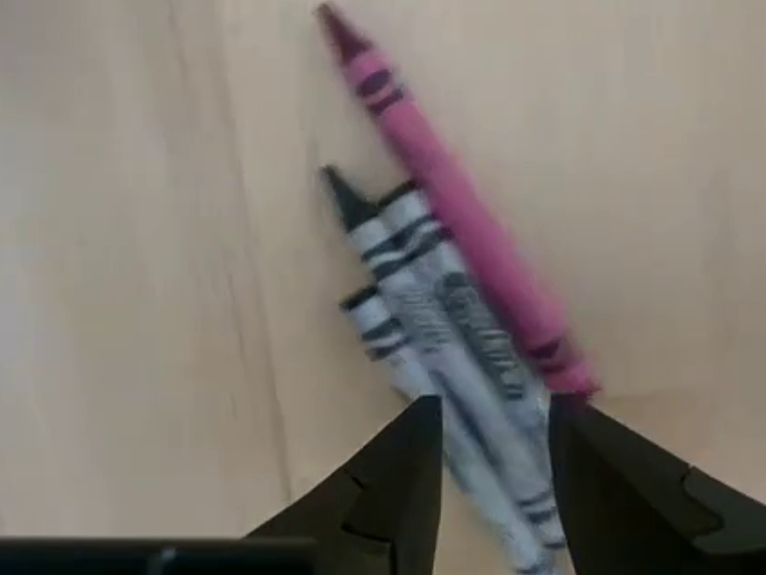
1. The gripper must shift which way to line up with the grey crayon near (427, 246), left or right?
To bring the tool in line with the grey crayon near (427, 246), nudge it left.
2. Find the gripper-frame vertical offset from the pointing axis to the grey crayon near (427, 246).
From the hand camera's perspective, the grey crayon near (427, 246) is offset from the gripper centerline by 2.8cm up.
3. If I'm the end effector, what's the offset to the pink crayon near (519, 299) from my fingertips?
Relative to the gripper's fingertips, the pink crayon near (519, 299) is positioned 0.4cm right, 1.8cm up and 1.4cm forward.
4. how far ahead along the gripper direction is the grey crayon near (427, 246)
Along the gripper's pointing direction, the grey crayon near (427, 246) lies ahead of the fingertips by 1.4cm.
